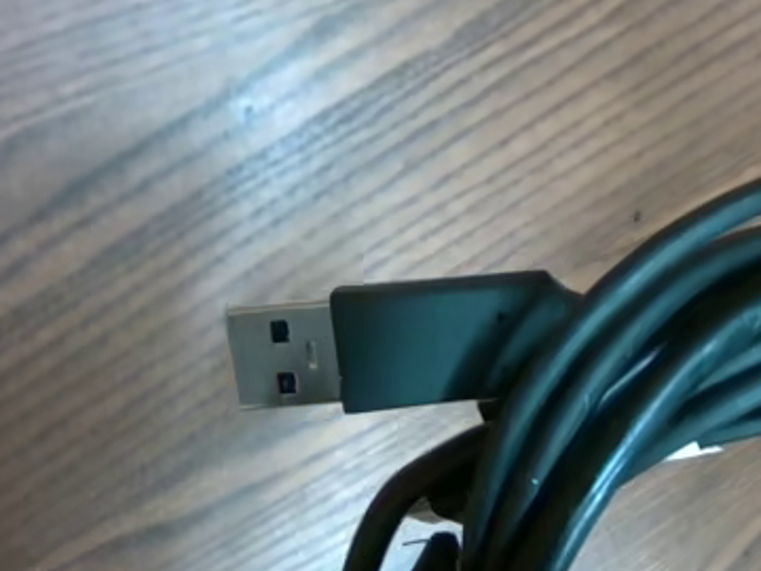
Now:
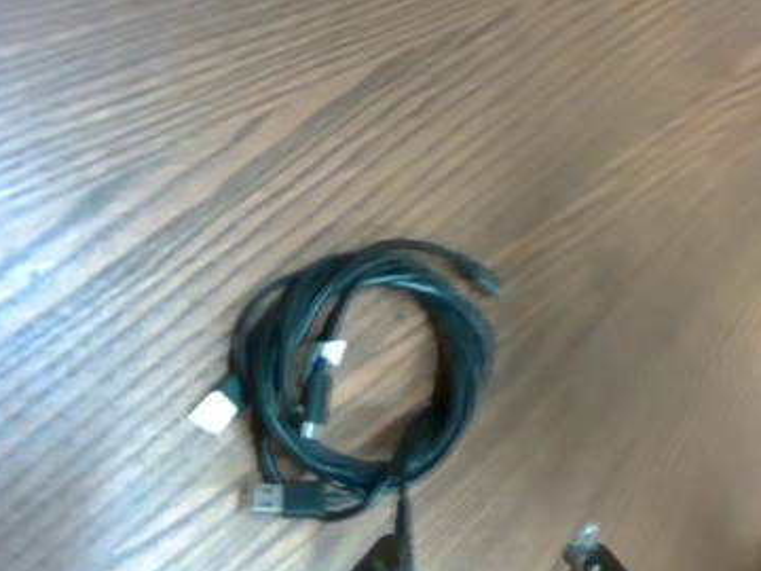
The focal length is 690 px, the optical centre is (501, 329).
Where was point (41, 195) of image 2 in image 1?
[266, 21]
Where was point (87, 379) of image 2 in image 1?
[290, 233]
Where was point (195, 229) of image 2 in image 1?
[422, 79]
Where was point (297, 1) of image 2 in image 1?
out of view
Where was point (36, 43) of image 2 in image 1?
out of view
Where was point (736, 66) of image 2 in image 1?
out of view
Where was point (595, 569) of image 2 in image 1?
on the gripper
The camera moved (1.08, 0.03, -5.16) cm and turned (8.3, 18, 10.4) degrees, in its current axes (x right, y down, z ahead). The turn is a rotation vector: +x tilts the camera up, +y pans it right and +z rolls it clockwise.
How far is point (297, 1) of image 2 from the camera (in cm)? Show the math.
In image 1: out of view, so can't triangulate
Depth by eye ≈ 32.7 cm
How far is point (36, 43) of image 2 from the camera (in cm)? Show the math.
In image 1: out of view, so can't triangulate
Depth by eye ≈ 25.3 cm
